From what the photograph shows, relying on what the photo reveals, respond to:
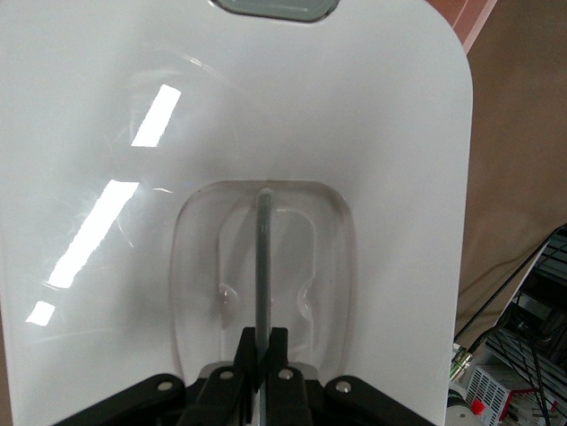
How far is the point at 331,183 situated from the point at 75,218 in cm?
13.1

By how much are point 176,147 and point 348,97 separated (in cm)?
9.2

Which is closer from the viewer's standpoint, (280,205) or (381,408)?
(381,408)

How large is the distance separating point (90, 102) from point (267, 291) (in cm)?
12.0

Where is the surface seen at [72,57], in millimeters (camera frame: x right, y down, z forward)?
(-96, -70, 157)

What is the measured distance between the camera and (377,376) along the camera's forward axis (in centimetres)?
21.0

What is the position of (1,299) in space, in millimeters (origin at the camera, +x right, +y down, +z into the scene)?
(-136, 41, 166)

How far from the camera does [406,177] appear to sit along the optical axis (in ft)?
0.63

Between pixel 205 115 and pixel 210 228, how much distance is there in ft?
0.19

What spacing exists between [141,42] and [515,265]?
822mm

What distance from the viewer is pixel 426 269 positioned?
20.0cm

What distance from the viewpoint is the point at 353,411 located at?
0.10m

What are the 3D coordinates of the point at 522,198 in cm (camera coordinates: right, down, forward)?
(48.4, -2.9, 69.4)

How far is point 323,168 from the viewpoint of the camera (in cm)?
18.7

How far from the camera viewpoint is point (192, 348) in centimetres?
18.7

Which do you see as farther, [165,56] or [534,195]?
[534,195]

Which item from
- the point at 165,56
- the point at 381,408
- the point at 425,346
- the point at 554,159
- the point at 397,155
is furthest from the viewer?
the point at 554,159

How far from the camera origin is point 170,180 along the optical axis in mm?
176

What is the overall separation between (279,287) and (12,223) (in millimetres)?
134

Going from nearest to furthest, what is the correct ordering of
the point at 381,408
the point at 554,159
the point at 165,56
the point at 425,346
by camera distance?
the point at 381,408 → the point at 165,56 → the point at 425,346 → the point at 554,159

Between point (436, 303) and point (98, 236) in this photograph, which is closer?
point (98, 236)

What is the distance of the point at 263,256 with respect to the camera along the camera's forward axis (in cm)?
15.9

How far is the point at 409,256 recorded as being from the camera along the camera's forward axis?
0.651ft
